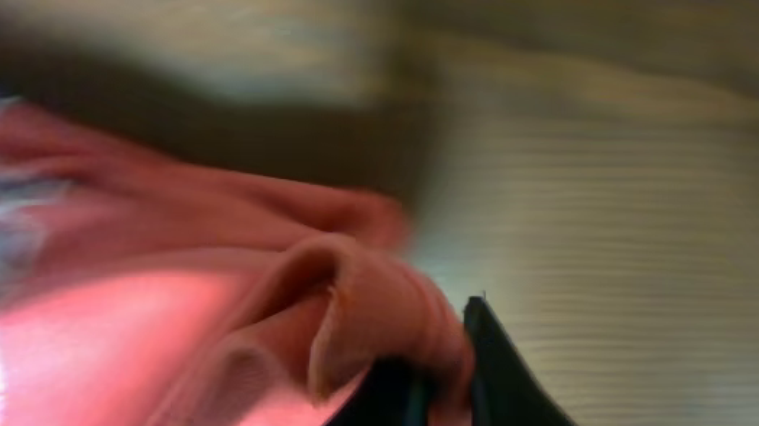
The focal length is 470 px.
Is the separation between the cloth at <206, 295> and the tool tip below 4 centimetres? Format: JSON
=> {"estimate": false}
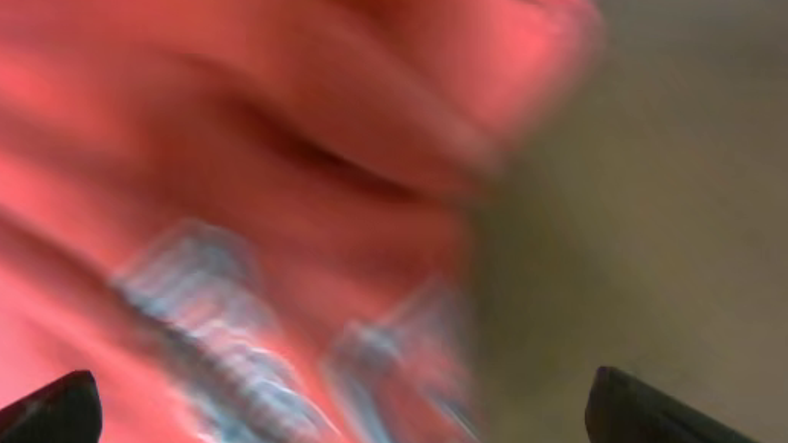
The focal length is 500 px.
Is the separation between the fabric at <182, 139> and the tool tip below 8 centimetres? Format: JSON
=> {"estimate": false}
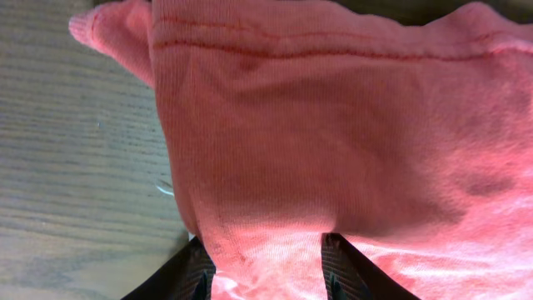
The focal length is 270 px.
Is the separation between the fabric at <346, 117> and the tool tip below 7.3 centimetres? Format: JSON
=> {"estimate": true}
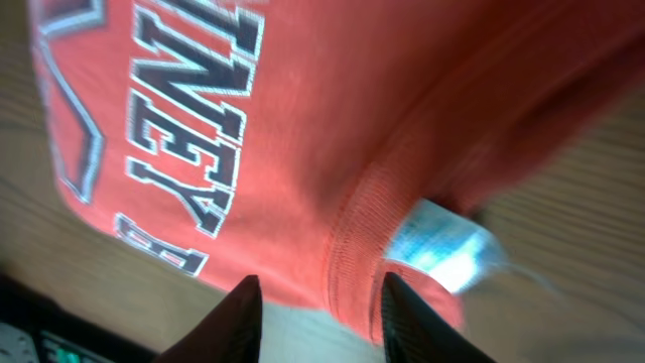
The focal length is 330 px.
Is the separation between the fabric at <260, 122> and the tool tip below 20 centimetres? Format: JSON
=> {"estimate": true}
